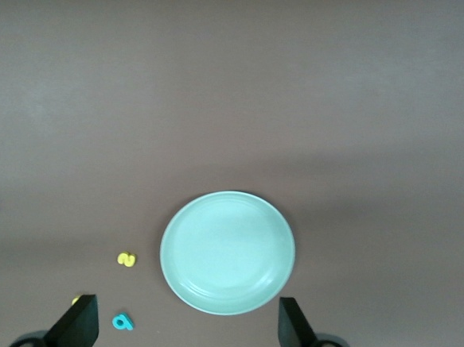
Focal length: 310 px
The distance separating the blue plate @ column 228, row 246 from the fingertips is 31.5 centimeters.
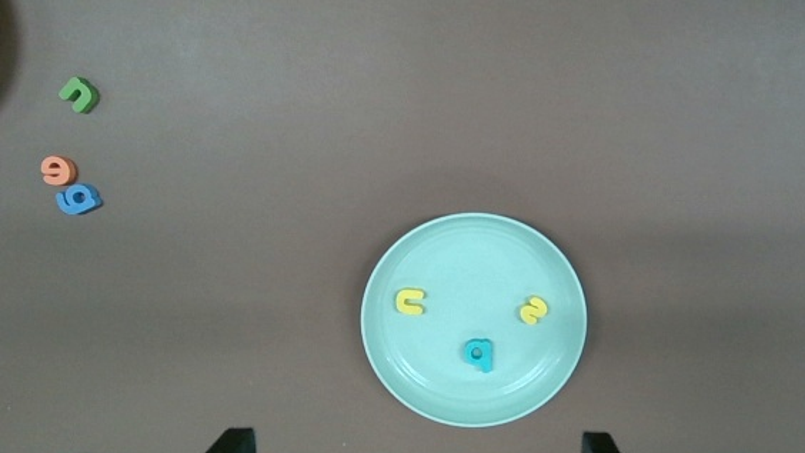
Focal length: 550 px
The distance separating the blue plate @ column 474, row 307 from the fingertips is 34.2 centimeters.
